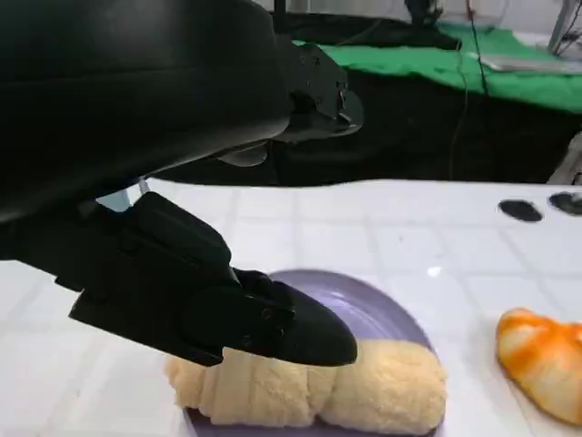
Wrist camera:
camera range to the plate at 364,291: 33.5 cm
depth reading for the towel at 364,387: 23.2 cm
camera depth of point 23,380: 28.5 cm
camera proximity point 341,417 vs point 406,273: point 341,417
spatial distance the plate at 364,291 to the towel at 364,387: 11.3 cm
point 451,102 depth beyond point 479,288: 39.6 cm
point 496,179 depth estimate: 84.8 cm
